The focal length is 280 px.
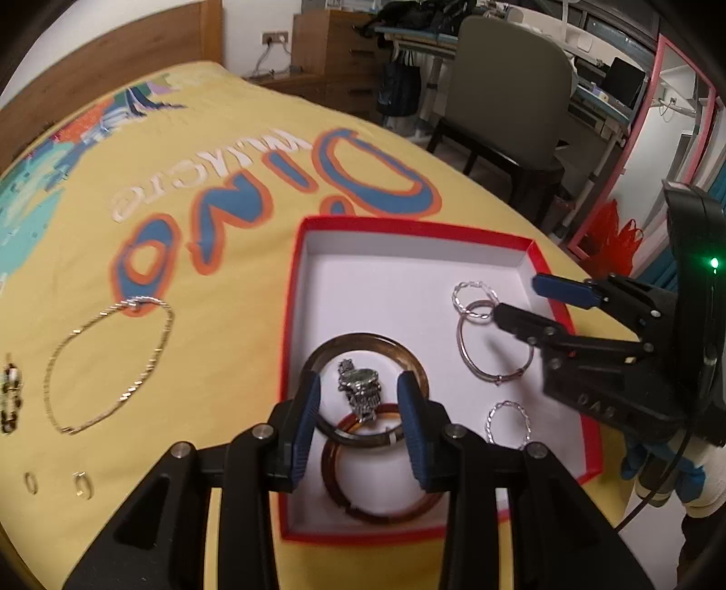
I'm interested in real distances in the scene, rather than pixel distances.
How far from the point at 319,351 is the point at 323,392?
0.082 feet

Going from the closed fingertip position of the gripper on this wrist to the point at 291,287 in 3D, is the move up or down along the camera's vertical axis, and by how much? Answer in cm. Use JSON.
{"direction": "up", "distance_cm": 4.6}

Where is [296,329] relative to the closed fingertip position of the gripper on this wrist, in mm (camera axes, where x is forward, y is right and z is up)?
(37, -38, 20)

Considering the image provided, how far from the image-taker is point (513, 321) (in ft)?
0.503

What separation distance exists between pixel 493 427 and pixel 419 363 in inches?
2.78

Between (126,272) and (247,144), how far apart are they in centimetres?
25.0

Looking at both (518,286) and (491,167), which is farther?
(491,167)

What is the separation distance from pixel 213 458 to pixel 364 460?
3.91 inches

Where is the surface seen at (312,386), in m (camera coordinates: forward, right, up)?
(0.106, -0.019, -0.032)

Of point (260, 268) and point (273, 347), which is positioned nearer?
point (273, 347)

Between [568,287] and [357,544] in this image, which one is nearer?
[357,544]

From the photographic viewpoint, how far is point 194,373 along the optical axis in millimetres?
155

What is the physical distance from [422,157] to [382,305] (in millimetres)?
286

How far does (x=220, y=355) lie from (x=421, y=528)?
16.3cm

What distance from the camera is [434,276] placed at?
220 millimetres

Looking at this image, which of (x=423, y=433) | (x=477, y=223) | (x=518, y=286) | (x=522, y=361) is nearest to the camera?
(x=423, y=433)

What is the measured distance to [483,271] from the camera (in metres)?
0.229

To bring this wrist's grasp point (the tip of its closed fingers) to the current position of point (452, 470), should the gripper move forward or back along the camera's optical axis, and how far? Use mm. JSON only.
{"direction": "back", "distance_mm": 64}

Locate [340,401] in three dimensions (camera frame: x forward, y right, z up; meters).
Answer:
(0.160, -0.011, -0.057)

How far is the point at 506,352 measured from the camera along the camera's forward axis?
19.0 cm

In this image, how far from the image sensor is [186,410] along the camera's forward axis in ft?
0.461

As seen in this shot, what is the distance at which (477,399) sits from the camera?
0.556ft

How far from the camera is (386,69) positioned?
1.076m

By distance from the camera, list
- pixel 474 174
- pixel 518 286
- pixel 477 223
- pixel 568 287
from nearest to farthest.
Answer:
pixel 568 287
pixel 518 286
pixel 477 223
pixel 474 174

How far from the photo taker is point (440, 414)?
0.293ft

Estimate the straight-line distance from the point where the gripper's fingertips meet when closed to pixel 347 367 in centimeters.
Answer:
3.8

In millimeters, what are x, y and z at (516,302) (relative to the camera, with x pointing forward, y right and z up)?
(216, 137, 3)
